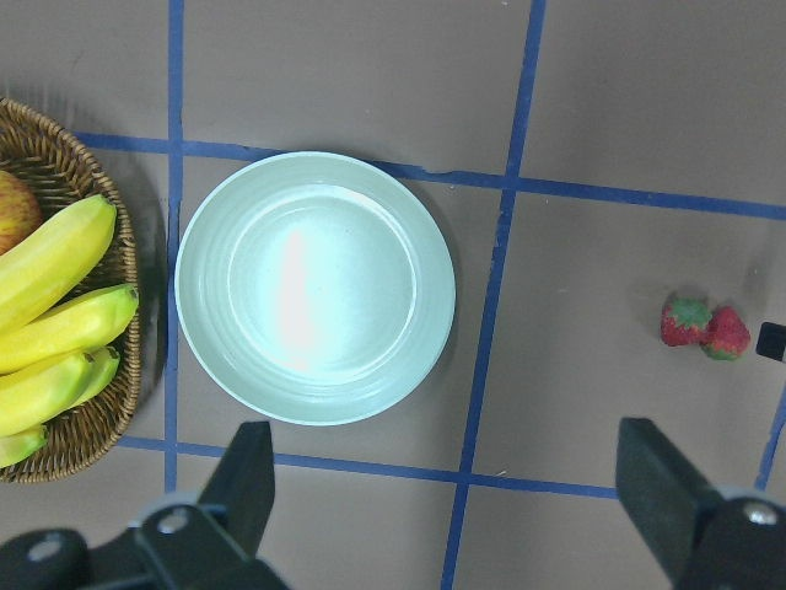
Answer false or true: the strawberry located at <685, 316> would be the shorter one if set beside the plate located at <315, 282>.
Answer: True
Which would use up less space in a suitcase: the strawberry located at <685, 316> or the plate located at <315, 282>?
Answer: The strawberry
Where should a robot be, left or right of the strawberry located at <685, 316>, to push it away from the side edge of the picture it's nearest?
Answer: Right
